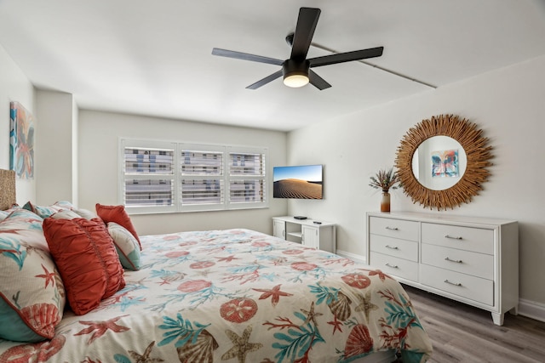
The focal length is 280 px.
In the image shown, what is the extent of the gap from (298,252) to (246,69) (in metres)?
1.83

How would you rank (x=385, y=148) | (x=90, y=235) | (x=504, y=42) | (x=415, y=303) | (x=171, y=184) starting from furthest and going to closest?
(x=171, y=184) > (x=385, y=148) > (x=415, y=303) > (x=504, y=42) > (x=90, y=235)

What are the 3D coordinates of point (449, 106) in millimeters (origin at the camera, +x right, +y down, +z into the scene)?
(2035, -863, 3225)

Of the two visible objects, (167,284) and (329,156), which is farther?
(329,156)

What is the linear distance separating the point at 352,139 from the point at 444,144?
1408 millimetres

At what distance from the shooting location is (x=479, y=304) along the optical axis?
2.55 meters

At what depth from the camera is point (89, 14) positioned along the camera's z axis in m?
1.89

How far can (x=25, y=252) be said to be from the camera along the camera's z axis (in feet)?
3.74

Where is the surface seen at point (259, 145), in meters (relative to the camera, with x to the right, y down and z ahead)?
(-0.26, -0.71, 5.59)

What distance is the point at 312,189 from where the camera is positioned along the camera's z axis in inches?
197

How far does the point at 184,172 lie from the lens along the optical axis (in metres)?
4.87

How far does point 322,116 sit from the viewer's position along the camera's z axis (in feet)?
15.2

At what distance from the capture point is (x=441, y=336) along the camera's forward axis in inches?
89.4

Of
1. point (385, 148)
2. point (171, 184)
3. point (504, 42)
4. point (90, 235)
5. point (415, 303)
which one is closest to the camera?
point (90, 235)

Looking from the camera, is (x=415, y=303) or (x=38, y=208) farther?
(x=415, y=303)

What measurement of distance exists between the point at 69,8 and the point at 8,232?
1505mm

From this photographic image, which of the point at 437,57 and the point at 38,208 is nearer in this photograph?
the point at 38,208

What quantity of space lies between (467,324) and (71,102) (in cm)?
488

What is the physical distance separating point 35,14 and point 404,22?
256 cm

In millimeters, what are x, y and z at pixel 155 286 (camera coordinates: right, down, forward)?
(-680, 608, 1626)

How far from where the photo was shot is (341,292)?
1596mm

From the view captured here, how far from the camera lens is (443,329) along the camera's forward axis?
7.81 ft

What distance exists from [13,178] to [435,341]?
3635mm
